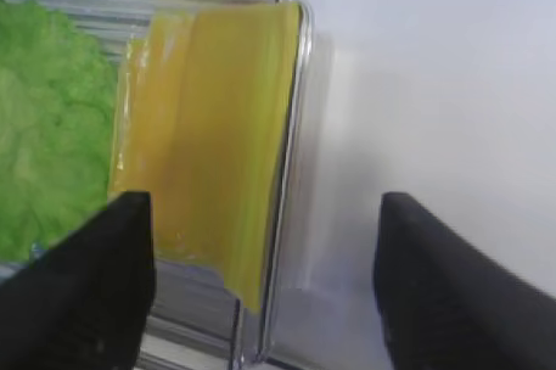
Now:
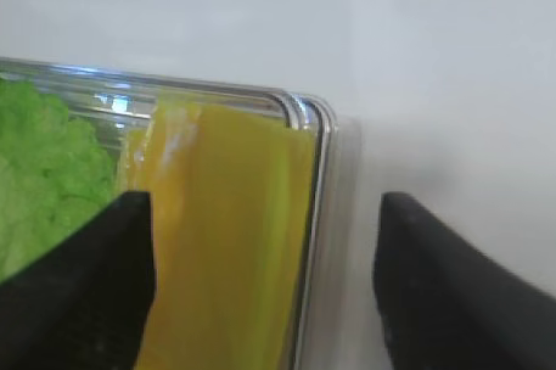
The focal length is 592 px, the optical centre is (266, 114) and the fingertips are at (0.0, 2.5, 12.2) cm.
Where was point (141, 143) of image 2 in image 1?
[141, 52]
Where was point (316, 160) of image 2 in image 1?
[295, 58]
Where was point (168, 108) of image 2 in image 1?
[165, 18]
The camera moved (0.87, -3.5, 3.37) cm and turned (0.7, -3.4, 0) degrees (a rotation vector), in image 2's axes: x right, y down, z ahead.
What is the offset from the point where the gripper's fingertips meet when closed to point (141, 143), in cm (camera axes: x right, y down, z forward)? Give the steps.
Match in image 1: (141, 52)
Lens distortion: small
Corrected for the turn = (141, 52) rotated by (-0.7, 3.4, 0) degrees = (177, 60)
Disparity in y = 60 - 143 = -83 px
Pixels from centre = 60 - 114 = -54 px
Depth = (focal length × move down - pixels from centre × move ahead) / disparity = (592 × (-3.5) - (-54) × 3.37) / (-83) = (-2072 - (-181.98)) / (-83) = -1890.02 / (-83) = 22.8 cm
Right of the camera = (x - centre x) × depth / focal length = (141 - 266) × 22.8 / 592 = -4.8 cm
Down from the camera = (y - centre y) × depth / focal length = (143 - 114) × 22.8 / 592 = 1.1 cm
From the fingertips = (right, down, depth) - fingertips = (-4.8, 1.1, 22.8) - (0.0, 2.5, 12.2) = (-4.8, -1.4, 10.6) cm
Between the fingers? no
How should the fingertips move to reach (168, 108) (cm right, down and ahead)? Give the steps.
Match in image 1: (165, 18)
Lens distortion: small
Corrected for the turn = (165, 18) rotated by (-0.7, 3.4, 0) degrees = (201, 26)
Disparity in y = 26 - 108 = -82 px
Pixels from centre = 26 - 114 = -88 px
Depth = (focal length × move down - pixels from centre × move ahead) / disparity = (592 × (-3.5) - (-88) × 3.37) / (-82) = (-2072 - (-296.56)) / (-82) = -1775.44 / (-82) = 21.7 cm
Right of the camera = (x - centre x) × depth / focal length = (168 - 266) × 21.7 / 592 = -3.6 cm
Down from the camera = (y - centre y) × depth / focal length = (108 - 114) × 21.7 / 592 = -0.2 cm
From the fingertips = (right, down, depth) - fingertips = (-3.6, -0.2, 21.7) - (0.0, 2.5, 12.2) = (-3.6, -2.7, 9.5) cm
Between the fingers? no
